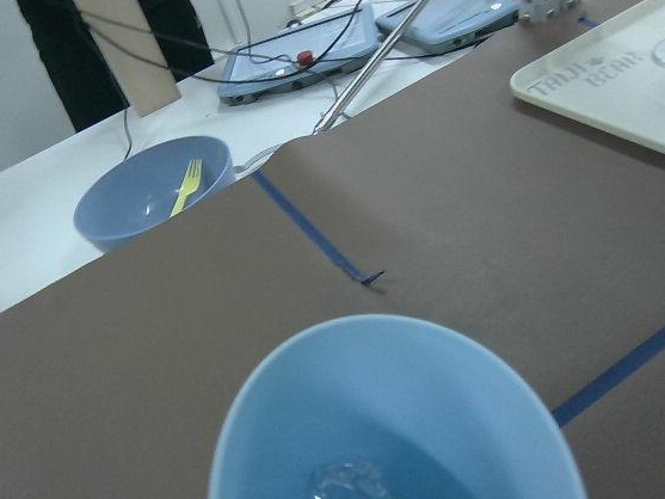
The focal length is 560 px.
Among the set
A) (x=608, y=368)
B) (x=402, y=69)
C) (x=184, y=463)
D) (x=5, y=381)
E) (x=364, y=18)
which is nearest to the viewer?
(x=608, y=368)

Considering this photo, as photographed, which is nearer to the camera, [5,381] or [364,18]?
[5,381]

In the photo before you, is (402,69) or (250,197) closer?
(250,197)

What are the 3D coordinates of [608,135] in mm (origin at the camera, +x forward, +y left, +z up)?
(463, -228, 94)

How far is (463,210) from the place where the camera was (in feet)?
1.46

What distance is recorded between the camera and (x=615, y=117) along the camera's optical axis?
0.47m

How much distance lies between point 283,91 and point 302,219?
1.722 ft

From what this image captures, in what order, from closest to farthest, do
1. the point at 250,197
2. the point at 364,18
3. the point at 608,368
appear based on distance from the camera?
1. the point at 608,368
2. the point at 250,197
3. the point at 364,18

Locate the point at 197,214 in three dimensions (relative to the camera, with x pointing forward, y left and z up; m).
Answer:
(0.558, 0.135, 0.035)

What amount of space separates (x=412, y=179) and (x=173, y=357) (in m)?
0.25

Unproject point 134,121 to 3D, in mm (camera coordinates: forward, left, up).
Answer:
(1069, 379, 245)

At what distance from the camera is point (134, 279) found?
1.658 ft

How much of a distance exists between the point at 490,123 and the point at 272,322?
0.28 m

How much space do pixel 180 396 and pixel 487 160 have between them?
31.7 cm

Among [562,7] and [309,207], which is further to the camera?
[562,7]

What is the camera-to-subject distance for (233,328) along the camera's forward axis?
42.1cm

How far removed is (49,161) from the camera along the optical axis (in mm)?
1050

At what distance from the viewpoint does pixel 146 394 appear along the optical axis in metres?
0.40

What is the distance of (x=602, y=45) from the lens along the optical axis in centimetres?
56.9

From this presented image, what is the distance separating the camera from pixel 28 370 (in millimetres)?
454

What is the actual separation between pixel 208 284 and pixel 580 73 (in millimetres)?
405

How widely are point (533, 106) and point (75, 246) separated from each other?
24.70 inches

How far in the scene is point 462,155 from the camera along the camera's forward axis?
0.50m
